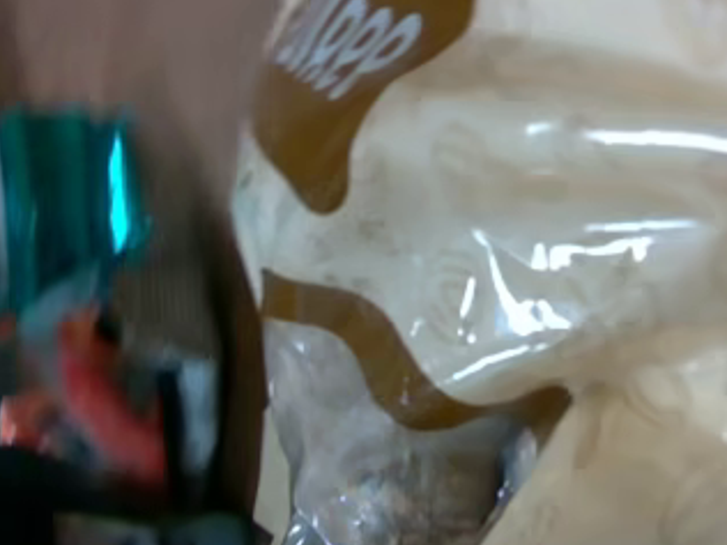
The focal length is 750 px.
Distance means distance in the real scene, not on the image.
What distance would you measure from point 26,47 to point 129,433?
30.1 centimetres

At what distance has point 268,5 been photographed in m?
0.17

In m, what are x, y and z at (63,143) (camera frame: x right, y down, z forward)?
(-0.106, -0.046, 0.282)

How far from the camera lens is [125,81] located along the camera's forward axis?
26.6 cm

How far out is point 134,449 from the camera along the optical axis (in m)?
0.21

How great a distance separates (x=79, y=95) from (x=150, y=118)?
0.326ft

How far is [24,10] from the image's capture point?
0.43 metres

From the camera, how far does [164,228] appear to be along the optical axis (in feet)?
0.79

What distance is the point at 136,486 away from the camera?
205mm

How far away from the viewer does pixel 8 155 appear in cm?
27.2

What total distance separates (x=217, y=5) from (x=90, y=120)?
0.12 m

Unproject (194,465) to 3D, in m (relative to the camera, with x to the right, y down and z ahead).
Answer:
(-0.046, 0.053, 0.210)

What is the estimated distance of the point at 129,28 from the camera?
255 millimetres

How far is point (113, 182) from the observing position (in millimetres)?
286

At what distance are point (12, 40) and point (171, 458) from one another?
351 millimetres

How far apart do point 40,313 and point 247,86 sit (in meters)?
0.13

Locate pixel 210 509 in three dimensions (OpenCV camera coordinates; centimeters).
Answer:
(-4.1, 6.5, 20.9)
